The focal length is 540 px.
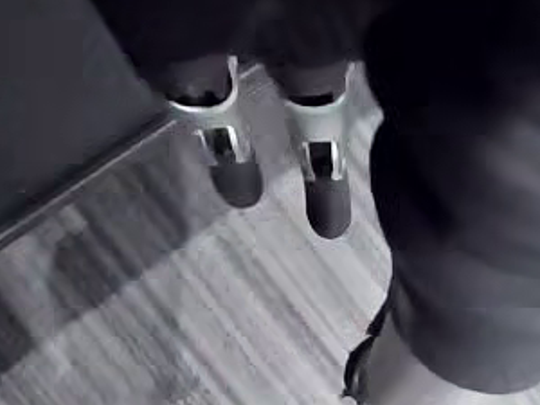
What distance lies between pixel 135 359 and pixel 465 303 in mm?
530

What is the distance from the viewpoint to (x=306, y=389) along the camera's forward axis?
20.66 inches

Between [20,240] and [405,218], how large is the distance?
1.889ft

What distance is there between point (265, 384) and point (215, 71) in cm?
47.4

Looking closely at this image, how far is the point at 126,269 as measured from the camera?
22.69 inches

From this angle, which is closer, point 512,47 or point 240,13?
point 512,47

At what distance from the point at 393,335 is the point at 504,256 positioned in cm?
3.4

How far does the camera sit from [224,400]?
21.03 inches

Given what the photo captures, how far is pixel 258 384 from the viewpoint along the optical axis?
533 mm

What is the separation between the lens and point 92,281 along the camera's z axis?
57.7 cm

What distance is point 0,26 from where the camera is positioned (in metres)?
0.310

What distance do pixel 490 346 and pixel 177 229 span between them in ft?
1.700

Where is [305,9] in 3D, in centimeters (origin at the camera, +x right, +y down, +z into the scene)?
(0.6, -2.8, 8.7)

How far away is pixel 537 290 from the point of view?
0.220 feet

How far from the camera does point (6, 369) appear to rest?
1.861ft

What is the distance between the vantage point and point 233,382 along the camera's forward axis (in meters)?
0.537

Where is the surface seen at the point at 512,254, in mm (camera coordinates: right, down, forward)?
(31, 6, 65)

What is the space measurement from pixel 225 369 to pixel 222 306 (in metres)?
0.063

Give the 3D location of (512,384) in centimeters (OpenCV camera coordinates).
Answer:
(4.2, 3.1, 8.5)
